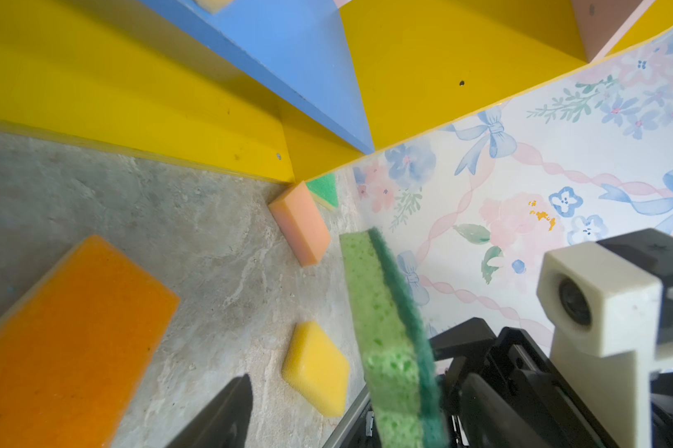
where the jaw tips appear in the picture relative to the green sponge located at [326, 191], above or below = below
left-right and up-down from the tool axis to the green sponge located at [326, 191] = 0.050 m left / 0.080 m down
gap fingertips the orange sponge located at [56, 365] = 0.156 m
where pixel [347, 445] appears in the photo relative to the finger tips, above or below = below
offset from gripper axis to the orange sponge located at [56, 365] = 0.149 m left / 0.030 m down
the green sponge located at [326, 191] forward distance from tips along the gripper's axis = 0.429 m
